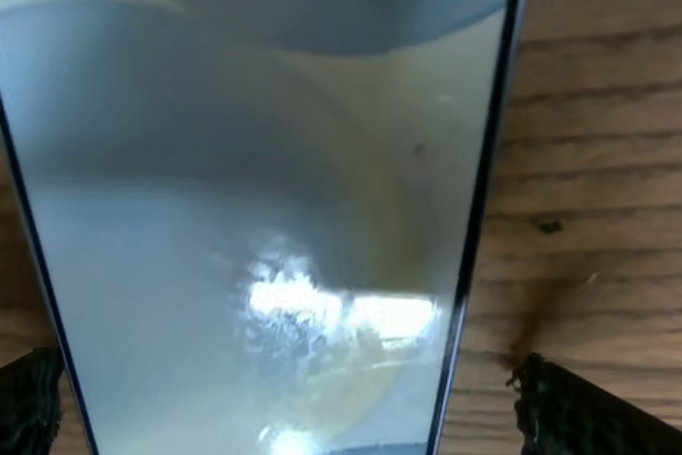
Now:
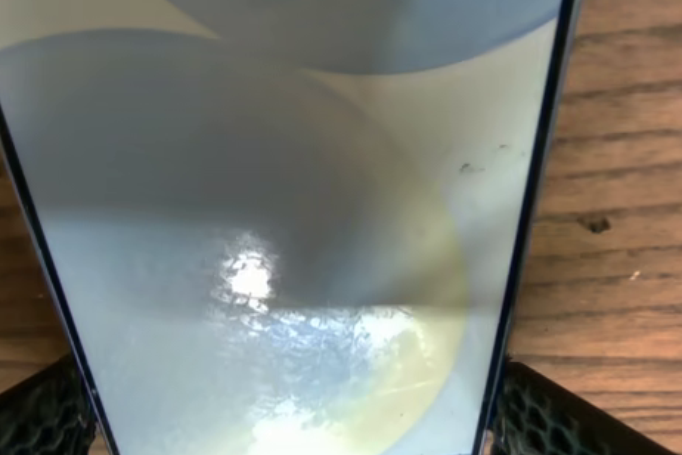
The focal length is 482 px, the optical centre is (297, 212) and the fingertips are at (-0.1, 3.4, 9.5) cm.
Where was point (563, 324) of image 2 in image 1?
[521, 324]
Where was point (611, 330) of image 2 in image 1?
[569, 332]
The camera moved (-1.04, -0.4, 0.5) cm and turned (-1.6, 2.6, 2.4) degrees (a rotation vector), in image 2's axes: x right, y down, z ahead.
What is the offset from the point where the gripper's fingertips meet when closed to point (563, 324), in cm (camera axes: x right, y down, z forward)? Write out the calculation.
Same point in image 1: (521, 324)
Lens distortion: small
Corrected for the turn = (521, 324) rotated by (1.6, -2.6, -2.4) degrees = (498, 299)
Disparity in x = 498 - 563 = -65 px
Pixels from centre = 498 - 297 = 201 px
Depth = (focal length * move right - pixels from centre * move ahead) / disparity = (482 * (-1.04) - 201 * 0.5) / (-65) = (-501.28 - 100.5) / (-65) = -601.78 / (-65) = 9.3 cm
Right of the camera = (x - centre x) * depth / focal length = (563 - 297) * 9.3 / 482 = 5.1 cm
Down from the camera = (y - centre y) * depth / focal length = (324 - 212) * 9.3 / 482 = 2.2 cm
From the fingertips = (right, down, depth) - fingertips = (5.1, 2.2, 9.3) - (-0.1, 3.4, 9.5) = (5.2, -1.2, -0.2) cm
Between the fingers? no
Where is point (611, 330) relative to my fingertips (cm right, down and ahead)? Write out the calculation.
Same point in image 1: (569, 332)
Lens distortion: small
Corrected for the turn = (569, 332) rotated by (1.6, -2.6, -2.4) degrees = (544, 304)
Disparity in x = 544 - 611 = -67 px
Pixels from centre = 544 - 297 = 247 px
Depth = (focal length * move right - pixels from centre * move ahead) / disparity = (482 * (-1.04) - 247 * 0.5) / (-67) = (-501.28 - 123.5) / (-67) = -624.78 / (-67) = 9.3 cm
Right of the camera = (x - centre x) * depth / focal length = (611 - 297) * 9.3 / 482 = 6.1 cm
Down from the camera = (y - centre y) * depth / focal length = (330 - 212) * 9.3 / 482 = 2.3 cm
From the fingertips = (right, down, depth) - fingertips = (6.1, 2.3, 9.3) - (-0.1, 3.4, 9.5) = (6.2, -1.1, -0.2) cm
Between the fingers? no
